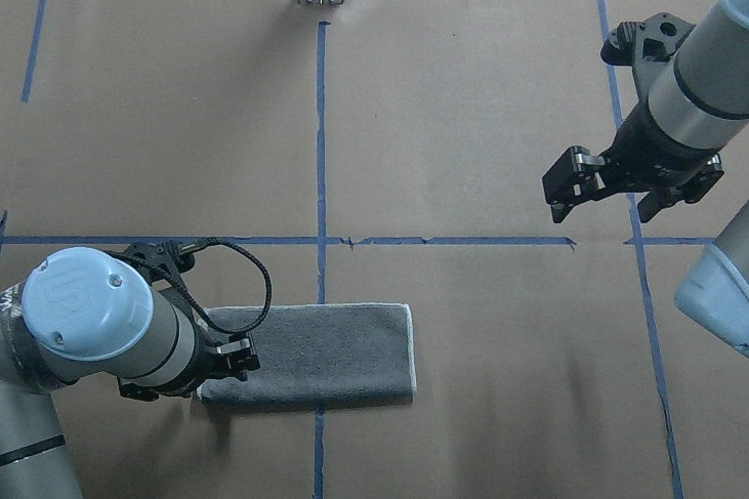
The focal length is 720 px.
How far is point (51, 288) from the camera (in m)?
0.482
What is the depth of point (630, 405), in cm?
82.5
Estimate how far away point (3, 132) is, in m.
0.945
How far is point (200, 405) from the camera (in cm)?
81.8
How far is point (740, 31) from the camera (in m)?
0.456
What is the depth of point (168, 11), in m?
1.025
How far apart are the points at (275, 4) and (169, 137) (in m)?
0.261
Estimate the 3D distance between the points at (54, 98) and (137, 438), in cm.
48.9
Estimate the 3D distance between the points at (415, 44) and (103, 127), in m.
0.444
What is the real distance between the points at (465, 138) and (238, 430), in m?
0.484
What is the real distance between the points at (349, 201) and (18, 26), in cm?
54.6
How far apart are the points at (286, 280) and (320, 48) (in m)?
0.356
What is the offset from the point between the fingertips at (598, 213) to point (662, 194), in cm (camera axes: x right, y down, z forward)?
3.3, -0.7, -6.9
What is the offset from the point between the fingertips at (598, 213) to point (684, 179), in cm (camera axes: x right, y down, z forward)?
2.6, -0.8, -12.8
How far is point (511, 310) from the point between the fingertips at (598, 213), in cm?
17.5
